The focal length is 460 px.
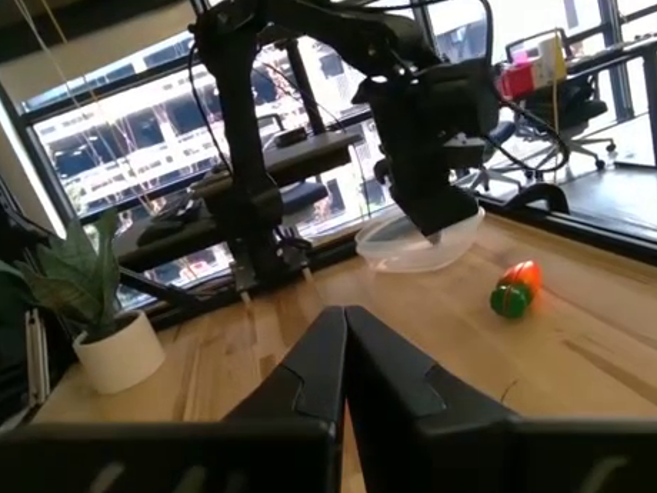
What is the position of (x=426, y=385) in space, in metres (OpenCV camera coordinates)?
(0.014, 0.020, 0.069)

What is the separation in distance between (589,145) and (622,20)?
862 mm

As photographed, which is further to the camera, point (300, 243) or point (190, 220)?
point (190, 220)

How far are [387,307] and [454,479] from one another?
54.4 cm

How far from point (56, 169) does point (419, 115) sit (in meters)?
3.523

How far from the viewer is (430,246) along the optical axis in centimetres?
64.3

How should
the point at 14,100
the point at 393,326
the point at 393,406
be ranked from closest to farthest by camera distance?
the point at 393,406 → the point at 393,326 → the point at 14,100

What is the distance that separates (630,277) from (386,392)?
1.641 feet

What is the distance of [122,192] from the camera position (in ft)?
11.284

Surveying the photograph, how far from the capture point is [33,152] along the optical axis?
3242 mm

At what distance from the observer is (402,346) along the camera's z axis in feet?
0.274

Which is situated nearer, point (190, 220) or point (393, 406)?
point (393, 406)

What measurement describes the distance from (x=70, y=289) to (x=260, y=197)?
0.300 m

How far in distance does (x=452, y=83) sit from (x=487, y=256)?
9.63 inches

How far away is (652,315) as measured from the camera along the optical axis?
41.3 centimetres

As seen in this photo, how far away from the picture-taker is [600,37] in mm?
3457

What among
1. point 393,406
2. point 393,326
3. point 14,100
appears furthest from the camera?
point 14,100

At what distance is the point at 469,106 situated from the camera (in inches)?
19.42

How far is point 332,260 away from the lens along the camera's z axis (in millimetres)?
824

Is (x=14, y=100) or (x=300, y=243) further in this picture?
(x=14, y=100)

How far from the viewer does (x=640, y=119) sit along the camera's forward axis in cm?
344.6

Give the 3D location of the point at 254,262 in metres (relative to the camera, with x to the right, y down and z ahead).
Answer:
(-0.125, 0.026, 0.779)

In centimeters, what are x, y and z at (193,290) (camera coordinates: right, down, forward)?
(-24.3, 7.9, 82.2)
